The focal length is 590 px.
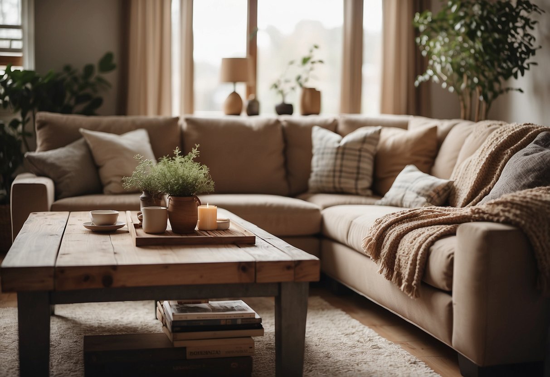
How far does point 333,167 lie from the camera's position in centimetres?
358

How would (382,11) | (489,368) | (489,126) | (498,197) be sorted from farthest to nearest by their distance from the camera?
(382,11)
(489,126)
(498,197)
(489,368)

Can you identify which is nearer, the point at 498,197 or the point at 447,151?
the point at 498,197

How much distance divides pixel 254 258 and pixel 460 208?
41.4 inches

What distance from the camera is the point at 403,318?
2.51m

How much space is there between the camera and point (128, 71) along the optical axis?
4.43 meters

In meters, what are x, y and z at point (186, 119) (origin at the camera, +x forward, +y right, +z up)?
(3.83, -0.58, 0.45)

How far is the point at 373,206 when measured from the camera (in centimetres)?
312

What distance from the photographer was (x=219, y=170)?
146 inches

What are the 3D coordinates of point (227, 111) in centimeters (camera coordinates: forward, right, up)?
(439, -35, 58)

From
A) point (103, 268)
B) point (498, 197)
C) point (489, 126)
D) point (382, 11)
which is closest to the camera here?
point (103, 268)

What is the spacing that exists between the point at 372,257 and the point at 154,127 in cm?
193

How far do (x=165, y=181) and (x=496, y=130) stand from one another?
1.63 m

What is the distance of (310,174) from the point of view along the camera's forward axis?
151 inches

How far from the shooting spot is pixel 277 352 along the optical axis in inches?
70.6

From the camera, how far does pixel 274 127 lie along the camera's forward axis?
12.7ft

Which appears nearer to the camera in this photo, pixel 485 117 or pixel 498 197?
pixel 498 197

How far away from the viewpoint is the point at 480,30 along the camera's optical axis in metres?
3.74

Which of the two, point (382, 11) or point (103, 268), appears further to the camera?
point (382, 11)

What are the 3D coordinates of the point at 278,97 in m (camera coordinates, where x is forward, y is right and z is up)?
(4.86, 0.03, 0.75)

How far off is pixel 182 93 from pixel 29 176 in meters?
1.59

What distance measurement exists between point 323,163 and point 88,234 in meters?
1.82

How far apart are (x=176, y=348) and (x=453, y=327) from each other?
91 cm
